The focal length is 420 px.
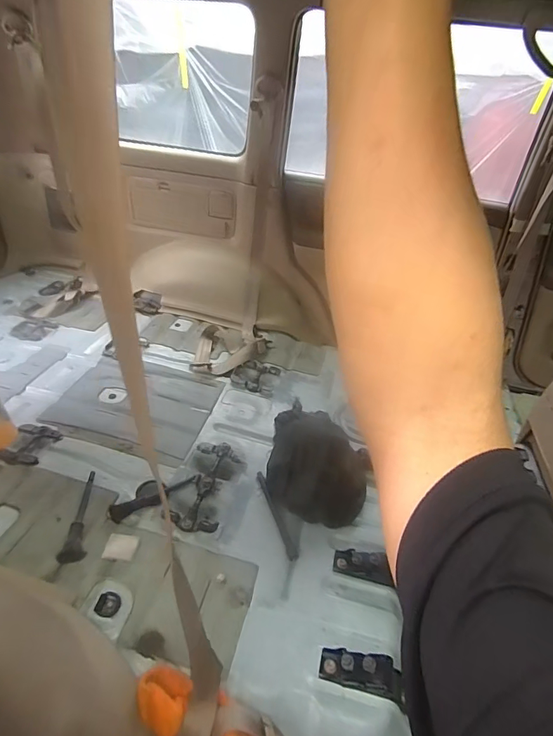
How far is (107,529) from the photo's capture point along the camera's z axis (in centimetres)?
87.8

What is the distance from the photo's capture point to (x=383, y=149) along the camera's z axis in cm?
20.3

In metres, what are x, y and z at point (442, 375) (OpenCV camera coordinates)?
(0.082, 0.004, 0.207)

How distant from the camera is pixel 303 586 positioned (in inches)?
33.50

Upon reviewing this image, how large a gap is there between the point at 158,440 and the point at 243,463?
0.742 ft

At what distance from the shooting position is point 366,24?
7.82 inches

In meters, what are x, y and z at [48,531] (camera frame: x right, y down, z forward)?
(-0.458, 0.328, 0.845)

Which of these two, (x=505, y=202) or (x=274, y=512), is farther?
(x=505, y=202)

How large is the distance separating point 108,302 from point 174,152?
1.967 ft

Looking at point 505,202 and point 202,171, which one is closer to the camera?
point 505,202

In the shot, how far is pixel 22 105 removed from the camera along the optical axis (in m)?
1.457

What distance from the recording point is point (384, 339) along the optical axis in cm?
22.0

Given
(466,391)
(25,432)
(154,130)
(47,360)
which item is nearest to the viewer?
(466,391)

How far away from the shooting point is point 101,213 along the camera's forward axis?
1.577 meters

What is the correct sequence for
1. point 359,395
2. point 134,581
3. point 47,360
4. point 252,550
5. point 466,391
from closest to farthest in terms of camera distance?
point 466,391 < point 359,395 < point 134,581 < point 252,550 < point 47,360

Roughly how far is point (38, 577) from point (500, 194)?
165.6 centimetres

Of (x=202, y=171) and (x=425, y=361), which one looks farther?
(x=202, y=171)

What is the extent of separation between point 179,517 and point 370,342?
79.2 centimetres

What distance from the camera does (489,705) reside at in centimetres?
16.3

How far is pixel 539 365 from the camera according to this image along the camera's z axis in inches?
61.59

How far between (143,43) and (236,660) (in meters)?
1.680

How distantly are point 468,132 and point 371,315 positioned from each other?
1393 mm

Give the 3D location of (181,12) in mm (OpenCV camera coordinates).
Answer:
(-276, -1036, 1223)
